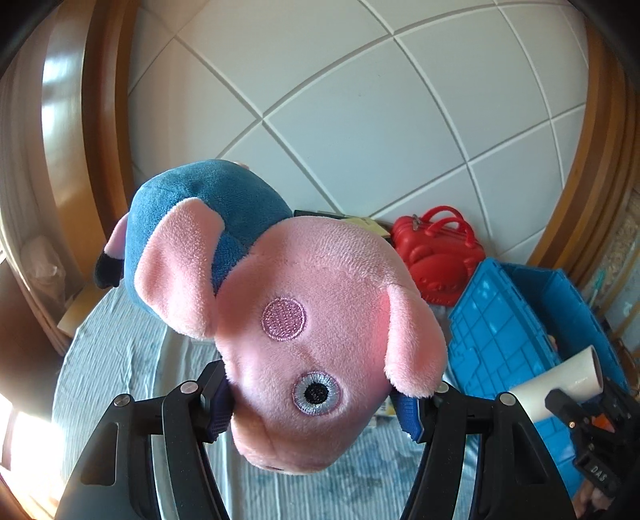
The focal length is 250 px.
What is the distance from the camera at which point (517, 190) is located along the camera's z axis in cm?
61.3

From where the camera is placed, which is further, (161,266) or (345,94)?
(345,94)

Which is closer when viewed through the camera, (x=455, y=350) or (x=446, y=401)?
(x=446, y=401)

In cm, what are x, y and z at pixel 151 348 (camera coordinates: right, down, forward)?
(-40.6, 18.4, 49.2)

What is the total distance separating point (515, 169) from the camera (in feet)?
1.861

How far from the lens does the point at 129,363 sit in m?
0.442

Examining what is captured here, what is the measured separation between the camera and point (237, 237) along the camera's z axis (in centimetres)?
8.7

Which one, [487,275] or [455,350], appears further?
[455,350]

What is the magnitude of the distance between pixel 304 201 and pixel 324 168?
11.8 centimetres

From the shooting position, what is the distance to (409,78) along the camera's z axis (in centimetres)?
47.2

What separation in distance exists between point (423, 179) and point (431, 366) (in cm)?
71.7

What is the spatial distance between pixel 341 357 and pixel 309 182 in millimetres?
672

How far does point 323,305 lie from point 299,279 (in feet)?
0.041

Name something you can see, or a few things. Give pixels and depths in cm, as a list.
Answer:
- pink pig plush [320, 320]: 8.1 cm
- blue crate [516, 343]: 32.5 cm

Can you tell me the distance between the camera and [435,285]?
2.148ft

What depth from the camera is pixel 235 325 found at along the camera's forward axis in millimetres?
83

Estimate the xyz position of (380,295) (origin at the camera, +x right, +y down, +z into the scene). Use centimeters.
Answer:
(2.2, 0.8, 8.3)

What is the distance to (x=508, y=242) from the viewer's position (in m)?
0.752
